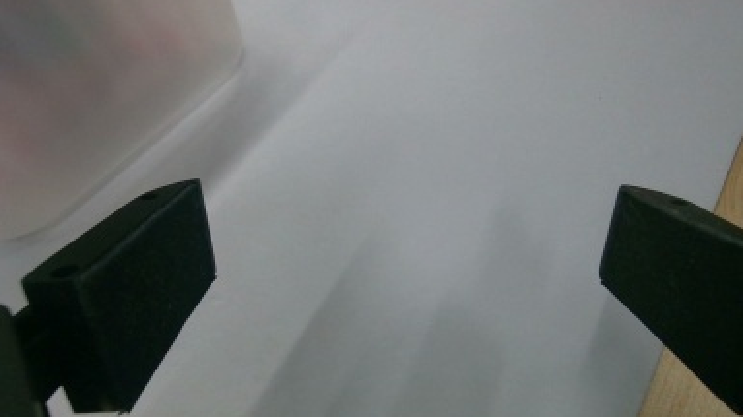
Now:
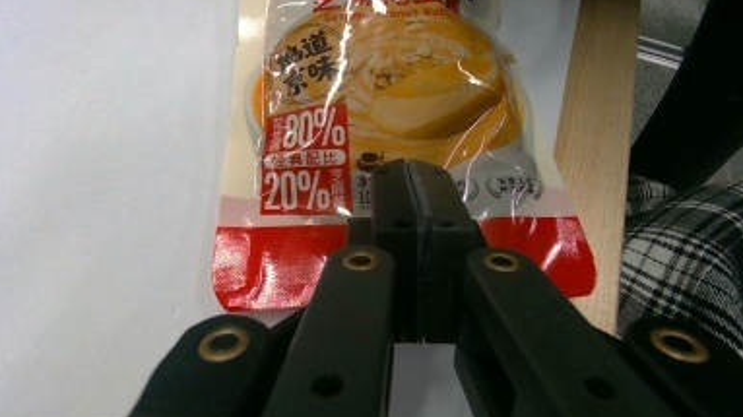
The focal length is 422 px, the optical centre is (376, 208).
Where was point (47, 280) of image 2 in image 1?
[451, 57]
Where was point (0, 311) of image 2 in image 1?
[432, 67]
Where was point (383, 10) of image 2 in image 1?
out of view
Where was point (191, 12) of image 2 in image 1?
out of view
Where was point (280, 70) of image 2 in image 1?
out of view
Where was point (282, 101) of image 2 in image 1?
out of view
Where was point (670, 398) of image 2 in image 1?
on the gripper
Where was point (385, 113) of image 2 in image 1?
out of view
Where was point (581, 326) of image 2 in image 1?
on the gripper
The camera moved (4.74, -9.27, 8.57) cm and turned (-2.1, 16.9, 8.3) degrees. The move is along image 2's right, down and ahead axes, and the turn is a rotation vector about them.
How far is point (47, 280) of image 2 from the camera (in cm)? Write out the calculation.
In image 1: (451, 57)
Lens distortion: small
With the camera's turn undone = (451, 57) rotated by (2.1, -16.9, -8.3) degrees = (302, 39)
Parallax in x = 302 - 47 = 255 px
Pixels from centre = 302 - 376 = -74 px
Depth = (focal length * move right - pixels from centre * move ahead) / parallax = (422 * 4.74 - (-74) * 8.57) / 255 = (2000.28 - (-634.18)) / 255 = 2634.46 / 255 = 10.3 cm
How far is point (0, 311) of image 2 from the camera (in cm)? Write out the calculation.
In image 1: (432, 67)
Lens distortion: small
With the camera's turn undone = (432, 67) rotated by (2.1, -16.9, -8.3) degrees = (284, 50)
Parallax in x = 284 - 0 = 284 px
Pixels from centre = 284 - 376 = -92 px
Depth = (focal length * move right - pixels from centre * move ahead) / parallax = (422 * 4.74 - (-92) * 8.57) / 284 = (2000.28 - (-788.44)) / 284 = 2788.72 / 284 = 9.8 cm
